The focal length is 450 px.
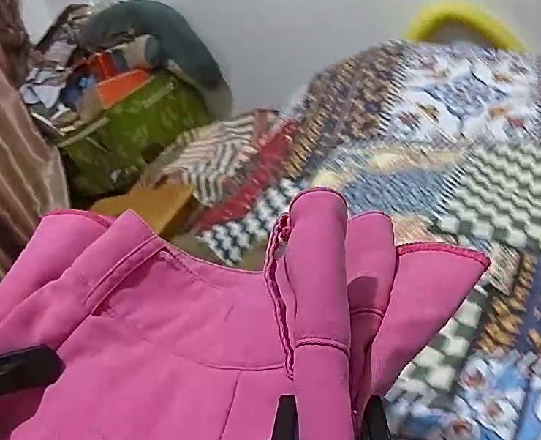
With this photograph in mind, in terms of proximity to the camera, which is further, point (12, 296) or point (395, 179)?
point (395, 179)

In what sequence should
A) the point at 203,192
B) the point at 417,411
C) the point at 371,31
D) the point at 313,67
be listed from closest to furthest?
the point at 417,411, the point at 203,192, the point at 371,31, the point at 313,67

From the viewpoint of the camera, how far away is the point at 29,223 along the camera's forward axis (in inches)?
63.82

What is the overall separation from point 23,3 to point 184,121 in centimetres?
111.4

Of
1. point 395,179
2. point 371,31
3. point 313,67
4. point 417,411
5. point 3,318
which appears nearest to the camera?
point 3,318

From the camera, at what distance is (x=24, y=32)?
5.915ft

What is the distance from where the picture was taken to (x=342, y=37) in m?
1.445

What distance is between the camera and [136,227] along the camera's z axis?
229mm

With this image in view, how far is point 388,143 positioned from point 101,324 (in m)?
0.433

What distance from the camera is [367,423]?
0.316 ft

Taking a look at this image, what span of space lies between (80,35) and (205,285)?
1838 mm

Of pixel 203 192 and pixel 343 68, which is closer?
pixel 343 68

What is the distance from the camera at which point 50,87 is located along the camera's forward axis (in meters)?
1.697

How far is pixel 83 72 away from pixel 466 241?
5.597ft

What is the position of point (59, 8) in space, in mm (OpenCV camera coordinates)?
(-1015, -1042, 1831)

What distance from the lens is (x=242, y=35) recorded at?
159.3 cm

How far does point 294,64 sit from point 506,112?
118.2 centimetres

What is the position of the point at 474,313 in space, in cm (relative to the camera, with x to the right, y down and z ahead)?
(14.0, 6.2, 28.5)

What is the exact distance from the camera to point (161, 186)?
3.430 feet

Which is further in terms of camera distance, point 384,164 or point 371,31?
point 371,31

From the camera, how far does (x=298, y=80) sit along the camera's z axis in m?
1.625

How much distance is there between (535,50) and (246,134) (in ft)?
3.036

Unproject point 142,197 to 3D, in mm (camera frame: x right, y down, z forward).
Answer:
(-278, -55, 965)
